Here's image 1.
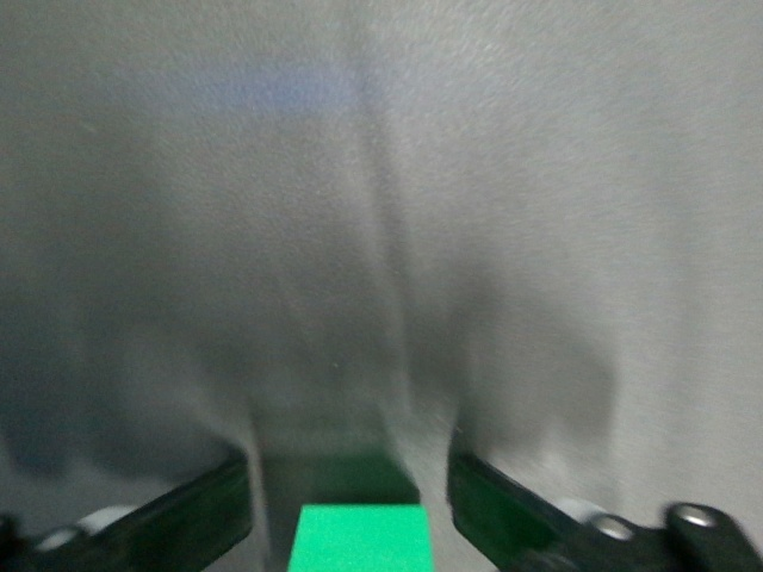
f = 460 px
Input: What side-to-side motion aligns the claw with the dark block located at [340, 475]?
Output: left by 0.3 centimeters
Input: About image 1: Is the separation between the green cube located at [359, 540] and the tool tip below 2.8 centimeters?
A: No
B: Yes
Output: A
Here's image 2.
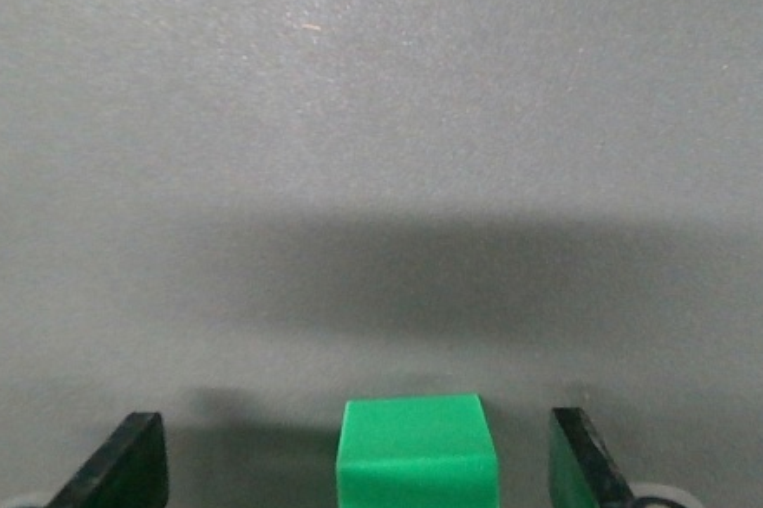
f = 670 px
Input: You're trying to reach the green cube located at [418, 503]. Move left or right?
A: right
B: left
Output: A
